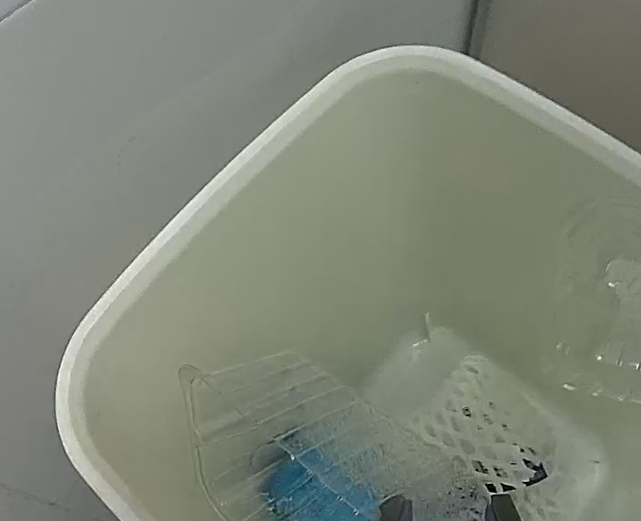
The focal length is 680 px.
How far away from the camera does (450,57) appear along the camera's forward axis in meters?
0.276

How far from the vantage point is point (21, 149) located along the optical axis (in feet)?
0.698

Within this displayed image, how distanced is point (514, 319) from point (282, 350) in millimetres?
141

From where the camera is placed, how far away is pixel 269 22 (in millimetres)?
255

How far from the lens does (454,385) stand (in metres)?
0.430

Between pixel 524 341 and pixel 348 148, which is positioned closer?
pixel 348 148

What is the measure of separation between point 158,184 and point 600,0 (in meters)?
0.212

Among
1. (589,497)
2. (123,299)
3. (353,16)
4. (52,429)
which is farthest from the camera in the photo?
(589,497)

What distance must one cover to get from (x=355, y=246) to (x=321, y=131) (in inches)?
3.28

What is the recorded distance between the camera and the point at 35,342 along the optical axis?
28.0 cm

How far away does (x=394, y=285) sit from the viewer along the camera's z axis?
0.402 m

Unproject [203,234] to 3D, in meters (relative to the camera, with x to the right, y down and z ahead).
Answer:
(-0.046, -0.011, 0.265)

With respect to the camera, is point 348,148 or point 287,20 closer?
point 287,20

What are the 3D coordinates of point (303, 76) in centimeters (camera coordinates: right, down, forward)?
(-0.9, -8.1, 29.2)

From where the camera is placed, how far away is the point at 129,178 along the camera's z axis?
26.1cm

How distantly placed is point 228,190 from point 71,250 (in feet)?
0.225

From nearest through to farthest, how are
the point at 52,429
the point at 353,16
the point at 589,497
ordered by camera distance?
the point at 353,16, the point at 52,429, the point at 589,497

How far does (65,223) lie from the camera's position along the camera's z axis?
25.1 cm

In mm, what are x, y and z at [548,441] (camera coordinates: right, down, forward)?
(142, 113, 397)

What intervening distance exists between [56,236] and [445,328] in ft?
0.931

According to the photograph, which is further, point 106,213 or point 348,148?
point 348,148

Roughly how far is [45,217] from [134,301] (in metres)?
0.048

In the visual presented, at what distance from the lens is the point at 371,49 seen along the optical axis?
312 millimetres
